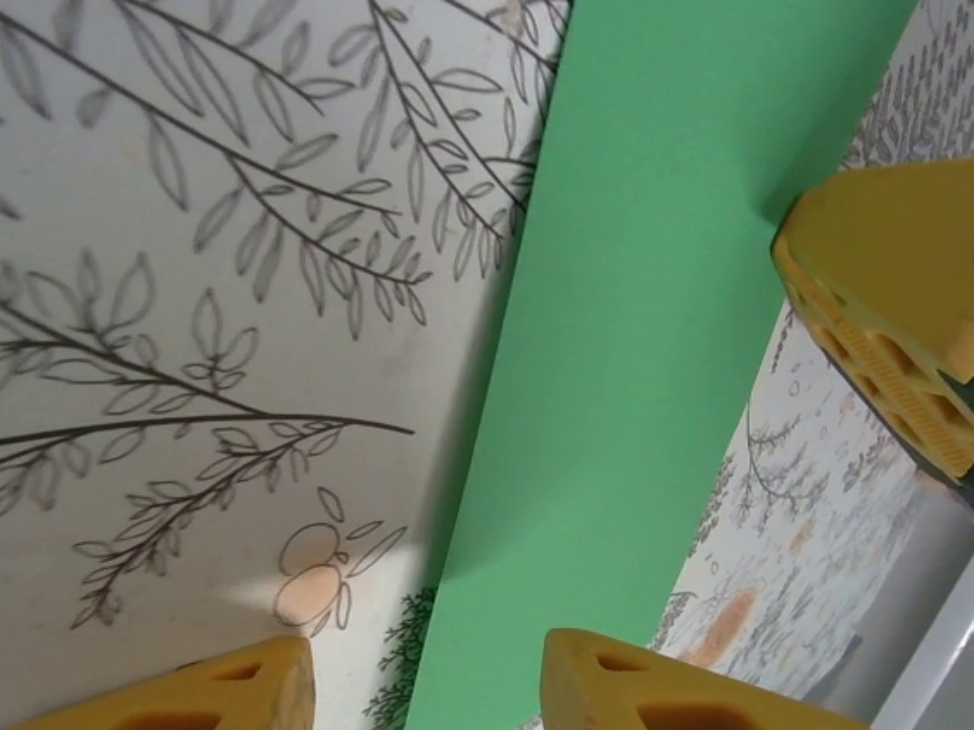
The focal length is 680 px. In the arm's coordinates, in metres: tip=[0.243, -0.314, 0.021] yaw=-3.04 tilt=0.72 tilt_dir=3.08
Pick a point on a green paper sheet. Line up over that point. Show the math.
Green paper sheet: pixel (700, 113)
Where the gripper would land: (374, 617)
Offset right in the image ≈ 0.064 m
Offset up in the image ≈ 0.063 m
Image right, in the arm's axes = (cos(yaw), sin(yaw)) = (cos(-3.04), sin(-3.04)) = (-0.995, -0.101)
Image up, in the arm's axes = (-sin(yaw), cos(yaw)) = (0.101, -0.995)
Move = offset right × image right + offset up × image up = 0.064 × (-0.995, -0.101) + 0.063 × (0.101, -0.995) = (-0.057, -0.069) m
Goal = tip + move = (0.243, -0.314) + (-0.057, -0.069) = (0.186, -0.383) m
Length of the move = √((-0.057)² + (-0.069)²) = 0.089 m
Lined up already (within 0.02 m)? 0.089 ≥ 0.02, so no
